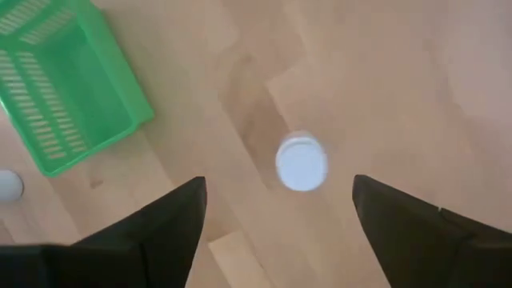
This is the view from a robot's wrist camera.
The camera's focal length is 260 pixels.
**Question:** left shift needed to align gripper with the basket @ [75, 104]? Return a boolean.
**Answer:** True

**Question:** How much distance separates the camera from the basket @ [75, 104], in cm?
**Answer:** Approximately 29 centimeters

